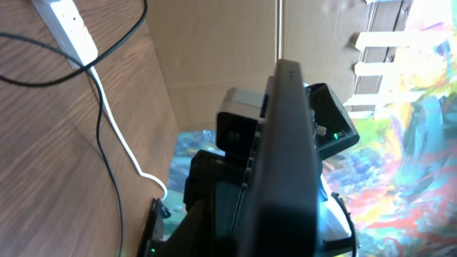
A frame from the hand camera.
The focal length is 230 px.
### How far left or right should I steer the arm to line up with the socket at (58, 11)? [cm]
I'd say 25.2 cm to the left.

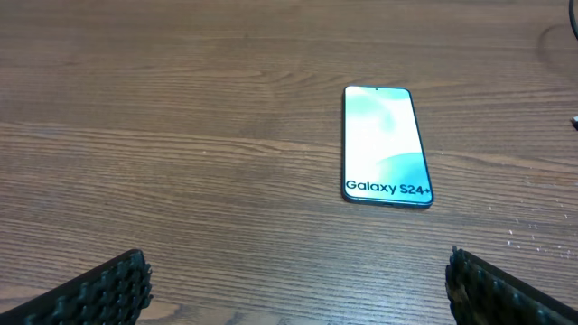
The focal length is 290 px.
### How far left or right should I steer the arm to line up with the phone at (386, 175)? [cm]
I'd say 8.5 cm to the right.

